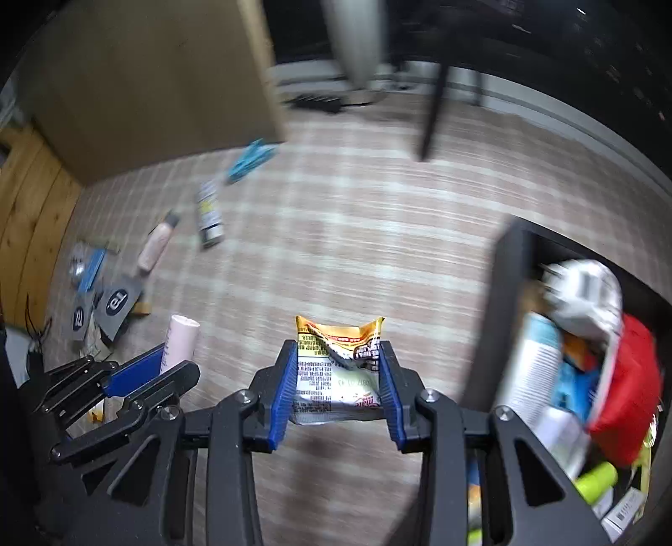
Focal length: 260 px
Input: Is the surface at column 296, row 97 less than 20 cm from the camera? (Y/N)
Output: N
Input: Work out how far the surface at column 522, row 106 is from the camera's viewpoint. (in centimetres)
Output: 23.7
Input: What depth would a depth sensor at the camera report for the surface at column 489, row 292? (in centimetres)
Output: 19.0
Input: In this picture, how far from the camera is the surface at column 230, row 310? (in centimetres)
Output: 22.3
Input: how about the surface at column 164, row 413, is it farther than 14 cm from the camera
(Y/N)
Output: N
